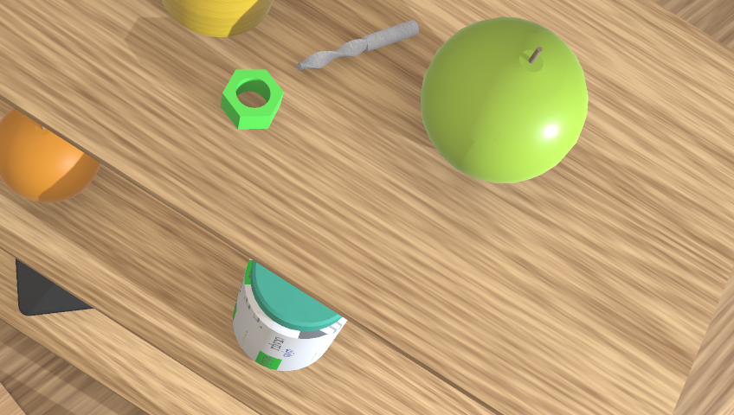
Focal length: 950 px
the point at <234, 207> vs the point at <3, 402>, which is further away the point at <3, 402>
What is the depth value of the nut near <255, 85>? 46.7 centimeters
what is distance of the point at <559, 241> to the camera 47.8 centimeters
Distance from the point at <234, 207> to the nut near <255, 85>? 6.4 centimeters
